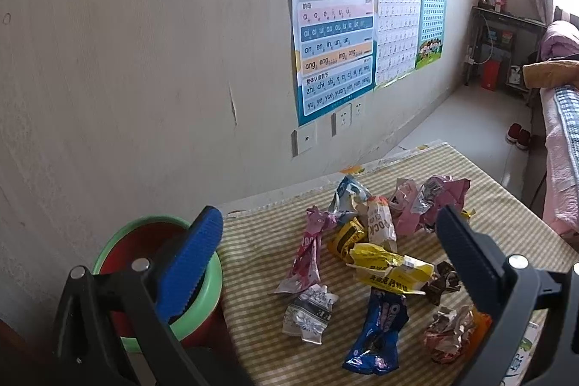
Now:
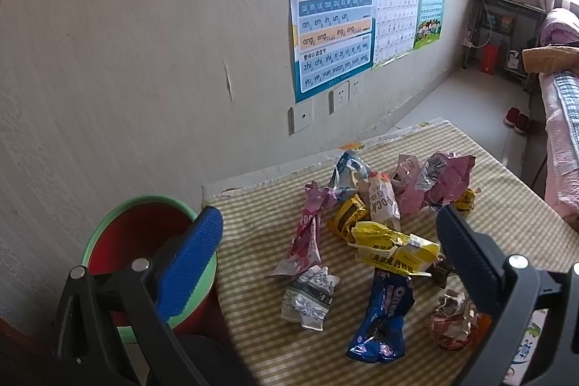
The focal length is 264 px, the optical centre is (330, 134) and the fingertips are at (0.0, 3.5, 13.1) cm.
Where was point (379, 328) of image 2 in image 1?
[375, 343]
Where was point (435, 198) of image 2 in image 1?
[431, 221]
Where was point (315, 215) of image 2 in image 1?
[315, 237]
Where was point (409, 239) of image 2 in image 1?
[404, 260]
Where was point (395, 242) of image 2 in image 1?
[390, 263]
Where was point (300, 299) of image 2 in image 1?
[300, 315]
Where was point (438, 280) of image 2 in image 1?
[432, 298]
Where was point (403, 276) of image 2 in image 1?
[398, 294]
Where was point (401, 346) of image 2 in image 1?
[395, 359]
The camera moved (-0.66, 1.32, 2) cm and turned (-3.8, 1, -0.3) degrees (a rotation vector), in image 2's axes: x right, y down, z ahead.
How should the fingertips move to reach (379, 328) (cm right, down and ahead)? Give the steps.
In image 1: (375, 343)
Lens distortion: too large to triangulate
Estimated depth ≈ 21.7 cm
Right of the camera ≈ 5.1 cm
Down from the camera ≈ 20.3 cm
Offset = (right, down, depth) − fingertips = (5.1, 20.3, 21.7) − (0.0, 3.5, 13.1) = (5.1, 16.8, 8.6) cm
Between the fingers? no
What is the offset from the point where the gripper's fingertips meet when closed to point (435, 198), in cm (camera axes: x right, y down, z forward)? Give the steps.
In image 1: (431, 221)
Lens distortion: too large to triangulate
Estimated depth ≈ 33.6 cm
Right of the camera ≈ 14.5 cm
Down from the camera ≈ 8.9 cm
Offset = (right, down, depth) − fingertips = (14.5, 8.9, 33.6) − (0.0, 3.5, 13.1) = (14.5, 5.4, 20.5) cm
Between the fingers? no
